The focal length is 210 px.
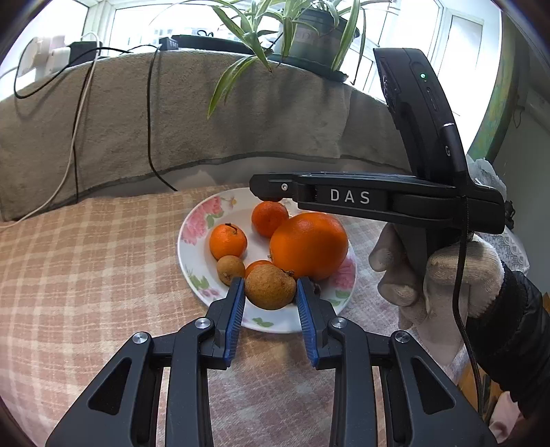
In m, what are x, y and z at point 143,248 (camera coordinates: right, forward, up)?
(-0.138, 0.198, -0.021)

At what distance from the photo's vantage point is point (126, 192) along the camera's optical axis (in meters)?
0.256

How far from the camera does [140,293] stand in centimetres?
16.1

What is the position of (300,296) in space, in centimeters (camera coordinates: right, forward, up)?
(1.5, 10.5, -3.5)

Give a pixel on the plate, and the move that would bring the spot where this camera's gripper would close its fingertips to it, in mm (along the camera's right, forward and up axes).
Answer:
(193, 254), offset (-69, 47, 11)

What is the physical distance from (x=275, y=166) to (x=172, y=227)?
20.7cm

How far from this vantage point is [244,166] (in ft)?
1.110

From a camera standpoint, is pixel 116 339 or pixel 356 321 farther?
pixel 356 321

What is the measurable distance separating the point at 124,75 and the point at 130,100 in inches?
1.44

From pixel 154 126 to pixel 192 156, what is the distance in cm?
7.4

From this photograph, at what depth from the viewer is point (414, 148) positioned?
90 millimetres

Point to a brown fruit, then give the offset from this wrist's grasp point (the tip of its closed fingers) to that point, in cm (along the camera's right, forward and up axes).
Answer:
(271, 287), offset (0.0, -2.1, 0.3)

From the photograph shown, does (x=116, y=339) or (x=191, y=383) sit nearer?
(x=191, y=383)

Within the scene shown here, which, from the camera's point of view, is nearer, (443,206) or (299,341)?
(443,206)

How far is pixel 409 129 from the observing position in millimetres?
86

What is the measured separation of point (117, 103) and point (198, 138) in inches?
5.08

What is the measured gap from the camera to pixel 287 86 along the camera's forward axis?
258 millimetres

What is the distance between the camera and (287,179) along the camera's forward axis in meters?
0.147

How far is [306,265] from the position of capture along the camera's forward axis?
6.90 inches
